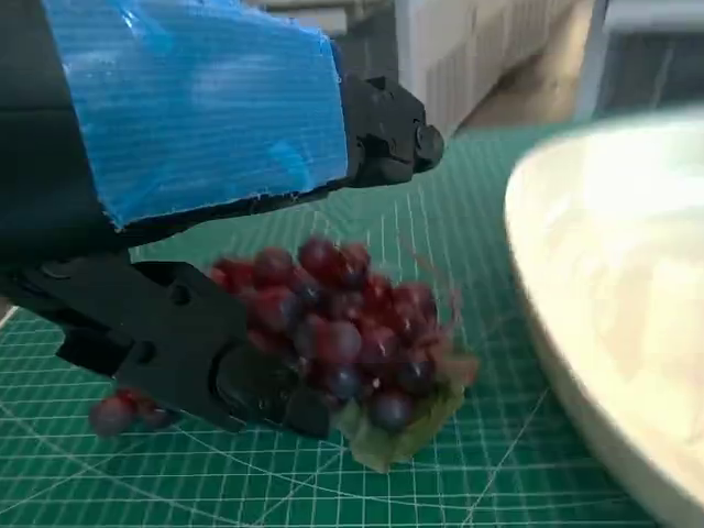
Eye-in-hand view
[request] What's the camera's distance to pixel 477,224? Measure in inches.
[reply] 11.3in
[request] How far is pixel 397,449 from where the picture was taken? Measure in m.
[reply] 0.168m
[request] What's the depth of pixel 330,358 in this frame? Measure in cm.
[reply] 15.1cm
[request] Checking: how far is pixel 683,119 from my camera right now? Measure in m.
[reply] 0.242m
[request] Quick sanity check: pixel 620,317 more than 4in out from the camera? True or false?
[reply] True
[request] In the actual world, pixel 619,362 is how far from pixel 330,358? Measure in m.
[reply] 0.132m
